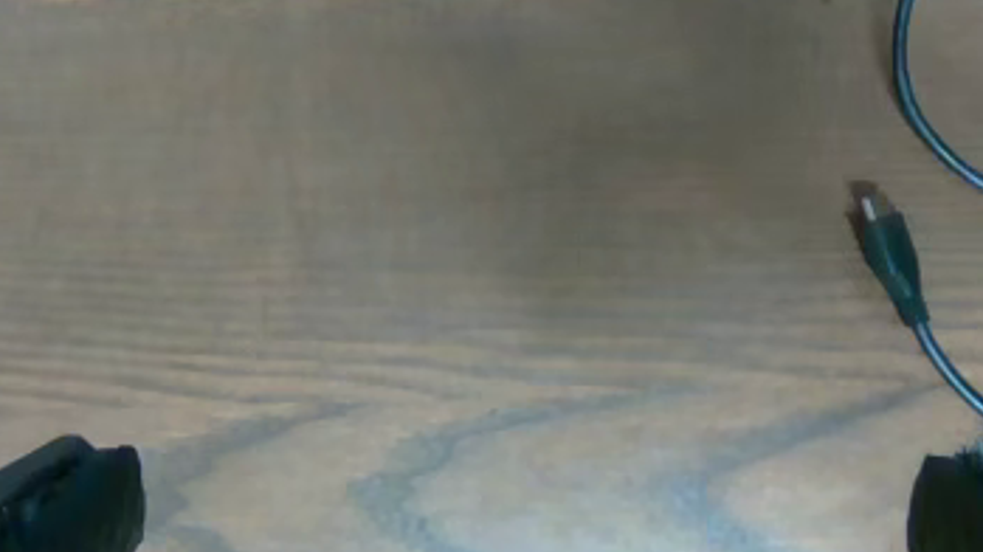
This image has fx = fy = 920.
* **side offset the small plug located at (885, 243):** 135 mm to the right
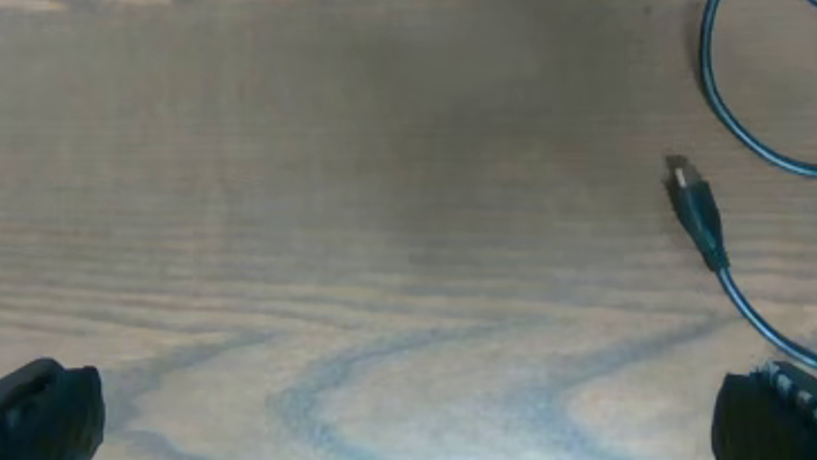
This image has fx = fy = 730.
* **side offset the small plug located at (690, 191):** 134 mm to the right
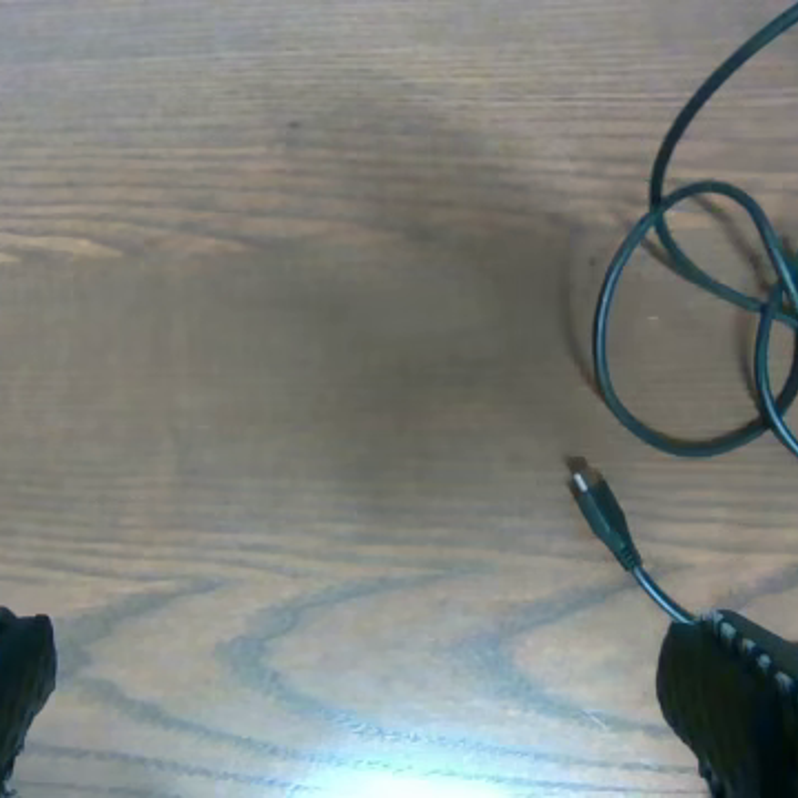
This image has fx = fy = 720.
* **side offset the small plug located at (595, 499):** 113 mm to the right
